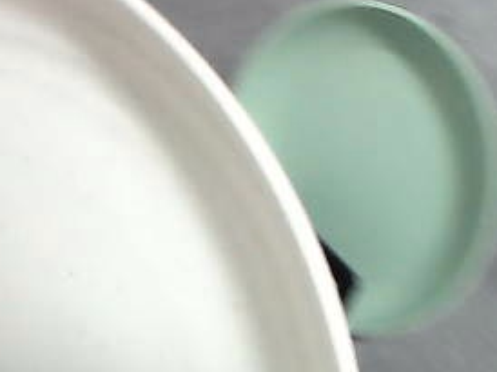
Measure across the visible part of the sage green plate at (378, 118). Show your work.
Physical size ≈ 19.3 cm
Edges: (318, 3), (462, 296)
Size in pixels = √((462 - 318)² + (296 - 3)²) = 326 px
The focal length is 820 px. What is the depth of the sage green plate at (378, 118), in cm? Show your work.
Distance = focal length · physical size / size in pixels = 820 · 19.3 / 326 = 48.5 cm
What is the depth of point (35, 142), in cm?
15.8
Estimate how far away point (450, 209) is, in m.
0.482
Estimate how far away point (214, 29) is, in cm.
70.2
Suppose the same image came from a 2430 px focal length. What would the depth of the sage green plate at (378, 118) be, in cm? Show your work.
Distance = focal length · physical size / size in pixels = 2430 · 19.3 / 326 = 143.9 cm
